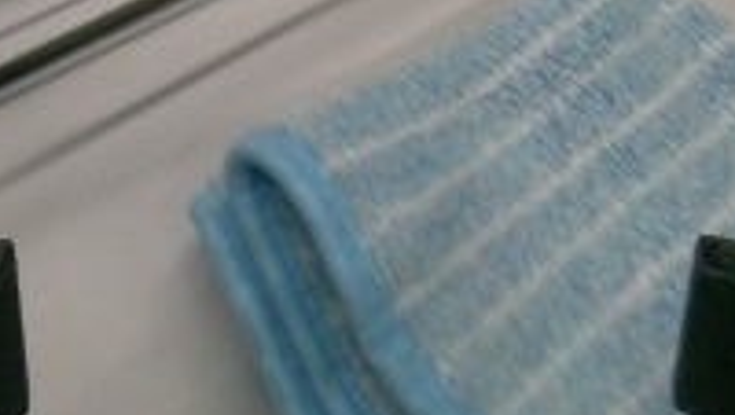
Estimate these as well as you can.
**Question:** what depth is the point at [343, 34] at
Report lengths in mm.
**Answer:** 214mm.

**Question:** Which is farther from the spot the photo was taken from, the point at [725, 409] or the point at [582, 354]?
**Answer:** The point at [582, 354].

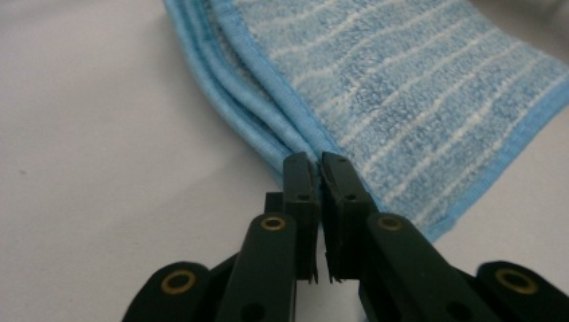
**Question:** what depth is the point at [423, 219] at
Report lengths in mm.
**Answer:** 117mm.

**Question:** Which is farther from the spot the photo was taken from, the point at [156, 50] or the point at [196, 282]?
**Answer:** The point at [156, 50].

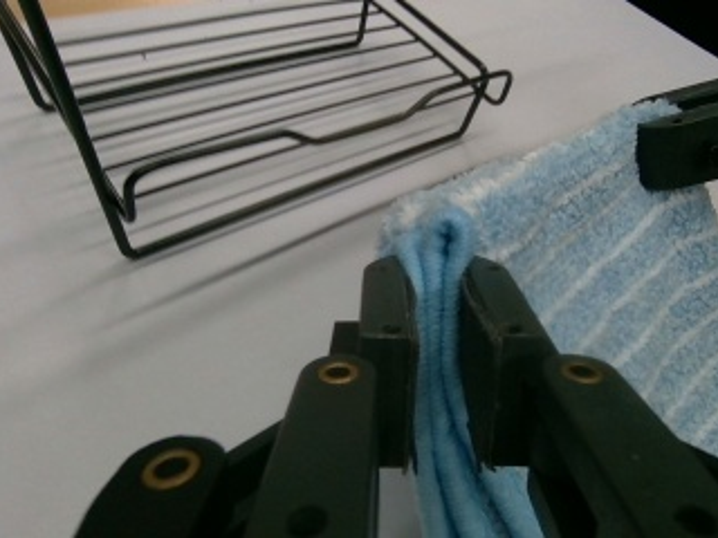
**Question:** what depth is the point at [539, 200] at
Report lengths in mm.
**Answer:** 127mm.

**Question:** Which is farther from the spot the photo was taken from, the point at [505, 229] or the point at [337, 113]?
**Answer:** The point at [337, 113].

